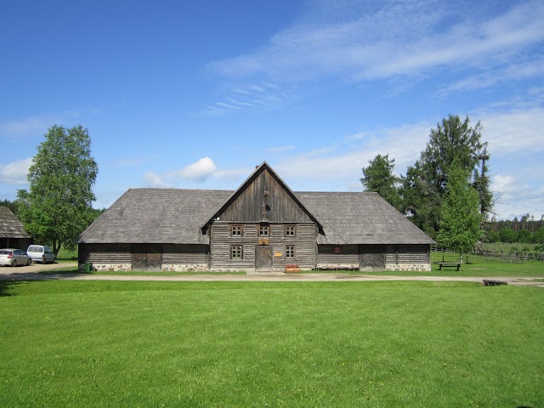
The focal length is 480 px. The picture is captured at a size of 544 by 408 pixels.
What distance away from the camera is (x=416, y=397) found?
31.4 ft

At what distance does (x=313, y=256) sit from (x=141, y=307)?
978 inches

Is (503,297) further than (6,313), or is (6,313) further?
(503,297)

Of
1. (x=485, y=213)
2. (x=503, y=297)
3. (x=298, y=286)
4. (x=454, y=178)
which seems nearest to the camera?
(x=503, y=297)

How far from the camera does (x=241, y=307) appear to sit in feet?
59.8

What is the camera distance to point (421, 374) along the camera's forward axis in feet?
35.7

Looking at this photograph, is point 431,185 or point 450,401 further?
point 431,185

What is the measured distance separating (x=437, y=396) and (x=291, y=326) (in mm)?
5951

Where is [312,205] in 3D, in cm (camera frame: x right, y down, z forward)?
(382, 12, 4566)

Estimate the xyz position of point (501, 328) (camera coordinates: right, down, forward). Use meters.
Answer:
(7.32, 3.98, 15.41)

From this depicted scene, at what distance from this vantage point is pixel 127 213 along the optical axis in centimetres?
4272

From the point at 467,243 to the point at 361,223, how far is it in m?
15.9

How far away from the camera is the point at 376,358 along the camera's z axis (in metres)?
11.9

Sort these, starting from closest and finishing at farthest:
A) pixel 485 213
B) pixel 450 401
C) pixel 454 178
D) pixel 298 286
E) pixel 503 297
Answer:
pixel 450 401
pixel 503 297
pixel 298 286
pixel 454 178
pixel 485 213

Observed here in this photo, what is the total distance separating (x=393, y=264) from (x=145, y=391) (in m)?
35.9

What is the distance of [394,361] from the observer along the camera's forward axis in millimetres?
11711

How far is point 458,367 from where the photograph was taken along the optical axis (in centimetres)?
1142

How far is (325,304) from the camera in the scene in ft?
63.3

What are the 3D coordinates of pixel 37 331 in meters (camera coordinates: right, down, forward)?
(-6.84, 3.71, 14.09)

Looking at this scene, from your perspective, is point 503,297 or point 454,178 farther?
point 454,178

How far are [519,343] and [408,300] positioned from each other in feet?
23.6

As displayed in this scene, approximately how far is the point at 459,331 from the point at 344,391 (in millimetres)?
6634

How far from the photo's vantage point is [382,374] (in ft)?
35.5
